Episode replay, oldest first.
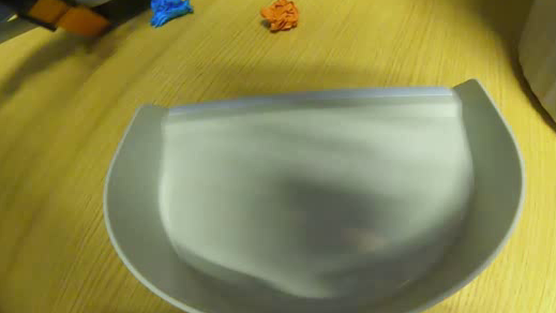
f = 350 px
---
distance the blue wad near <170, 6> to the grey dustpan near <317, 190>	25.6 centimetres
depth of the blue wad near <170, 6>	29.5 centimetres
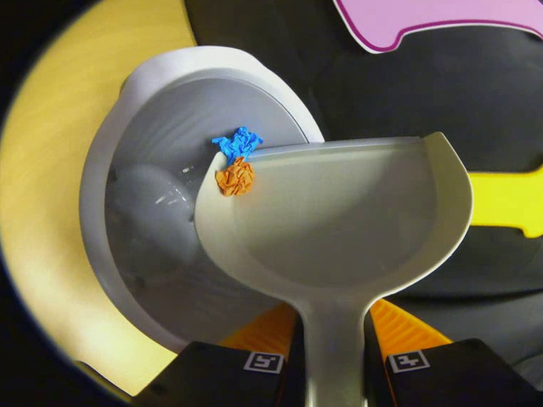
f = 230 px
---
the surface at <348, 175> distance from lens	17.5 centimetres
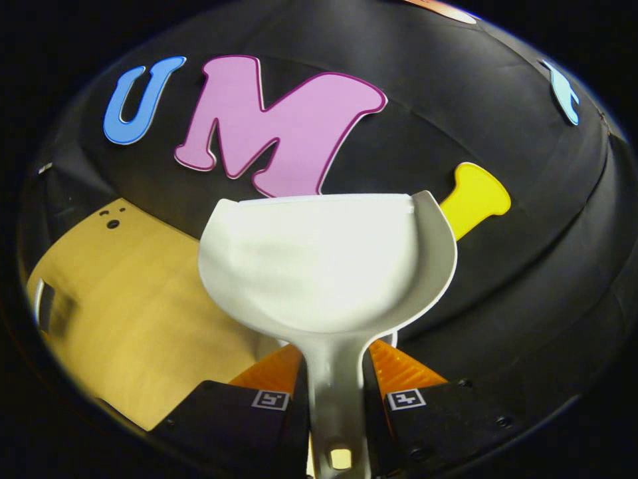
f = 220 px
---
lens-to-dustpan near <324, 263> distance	16.9 centimetres
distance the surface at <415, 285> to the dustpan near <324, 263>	7.5 centimetres
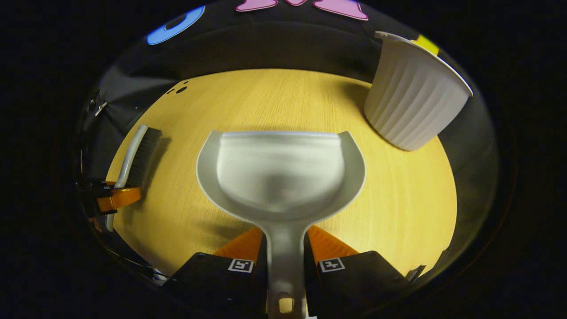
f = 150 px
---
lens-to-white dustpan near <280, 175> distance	16.8 centimetres
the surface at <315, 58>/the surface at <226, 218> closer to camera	the surface at <226, 218>
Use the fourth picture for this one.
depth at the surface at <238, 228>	15.6 centimetres
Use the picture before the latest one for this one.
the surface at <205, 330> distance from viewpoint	32.3 centimetres
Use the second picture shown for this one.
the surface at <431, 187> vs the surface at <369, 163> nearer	the surface at <431, 187>
